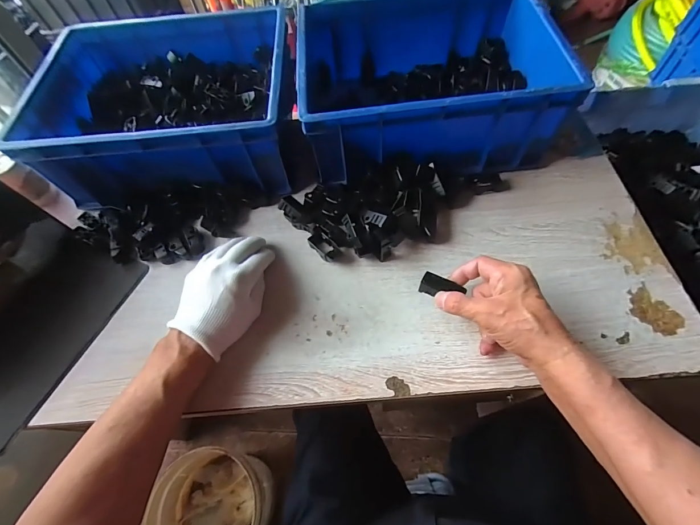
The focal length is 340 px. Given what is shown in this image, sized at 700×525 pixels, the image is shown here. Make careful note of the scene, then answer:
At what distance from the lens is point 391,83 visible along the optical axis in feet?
1.90

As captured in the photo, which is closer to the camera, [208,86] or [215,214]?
[215,214]

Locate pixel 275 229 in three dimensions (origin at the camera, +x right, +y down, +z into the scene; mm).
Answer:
(-103, -45, 477)

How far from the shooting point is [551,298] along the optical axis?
0.40m

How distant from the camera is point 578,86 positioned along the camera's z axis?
391 mm

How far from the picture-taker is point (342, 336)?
15.67 inches

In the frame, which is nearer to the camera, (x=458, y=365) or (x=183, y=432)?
(x=458, y=365)

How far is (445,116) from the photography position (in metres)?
0.40

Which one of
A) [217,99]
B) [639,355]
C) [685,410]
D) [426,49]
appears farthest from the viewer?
[685,410]

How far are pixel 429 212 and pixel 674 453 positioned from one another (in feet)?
1.07

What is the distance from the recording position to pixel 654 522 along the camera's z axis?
0.805ft

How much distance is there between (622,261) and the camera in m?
0.41

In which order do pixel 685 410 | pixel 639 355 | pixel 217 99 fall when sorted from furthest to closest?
pixel 685 410 → pixel 217 99 → pixel 639 355

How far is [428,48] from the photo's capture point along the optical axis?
0.58 m

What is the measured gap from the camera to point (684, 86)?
65.2cm

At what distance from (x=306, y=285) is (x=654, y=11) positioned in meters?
1.93

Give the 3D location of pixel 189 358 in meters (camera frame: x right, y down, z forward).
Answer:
(-0.164, 0.099, 0.348)

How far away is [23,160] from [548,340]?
642mm

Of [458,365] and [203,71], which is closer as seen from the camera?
[458,365]

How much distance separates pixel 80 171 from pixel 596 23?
248.8cm

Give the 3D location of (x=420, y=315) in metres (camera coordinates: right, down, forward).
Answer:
(0.084, 0.064, 0.404)

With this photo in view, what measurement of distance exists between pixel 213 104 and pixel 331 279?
0.33 meters

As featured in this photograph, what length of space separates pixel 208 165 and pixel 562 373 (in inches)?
18.06
